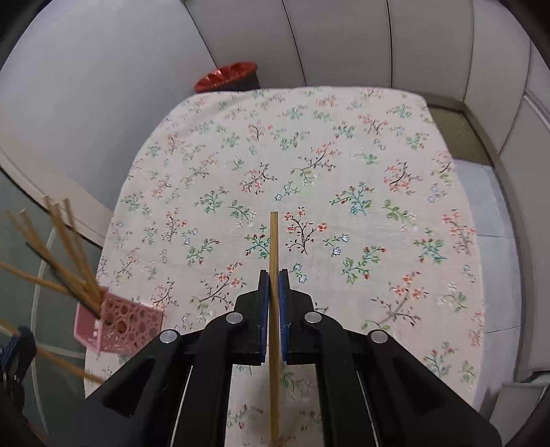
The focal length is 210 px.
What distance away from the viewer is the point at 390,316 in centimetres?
16.8

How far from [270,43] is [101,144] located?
739 mm

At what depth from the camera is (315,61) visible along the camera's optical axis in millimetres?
683

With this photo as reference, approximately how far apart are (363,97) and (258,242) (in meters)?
0.33

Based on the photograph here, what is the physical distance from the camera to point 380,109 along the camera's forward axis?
0.980 feet

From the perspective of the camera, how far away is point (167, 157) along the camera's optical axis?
392 mm

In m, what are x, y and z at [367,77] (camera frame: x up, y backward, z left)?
(0.633, -0.683, -0.396)

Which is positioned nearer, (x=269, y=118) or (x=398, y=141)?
(x=398, y=141)

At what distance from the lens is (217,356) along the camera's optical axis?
5.4 centimetres

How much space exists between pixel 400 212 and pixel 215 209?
0.24 metres

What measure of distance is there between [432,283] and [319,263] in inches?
4.98

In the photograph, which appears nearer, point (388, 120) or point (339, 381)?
point (339, 381)

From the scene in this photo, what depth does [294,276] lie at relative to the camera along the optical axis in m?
0.22

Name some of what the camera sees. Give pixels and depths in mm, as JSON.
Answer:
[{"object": "floral cloth", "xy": [309, 155], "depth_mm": 289}]

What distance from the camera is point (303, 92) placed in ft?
1.22

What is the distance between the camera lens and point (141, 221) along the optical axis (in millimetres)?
329

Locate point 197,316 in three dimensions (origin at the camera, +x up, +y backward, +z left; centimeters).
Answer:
(-10.9, -22.4, 9.2)

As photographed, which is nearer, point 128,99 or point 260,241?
point 260,241
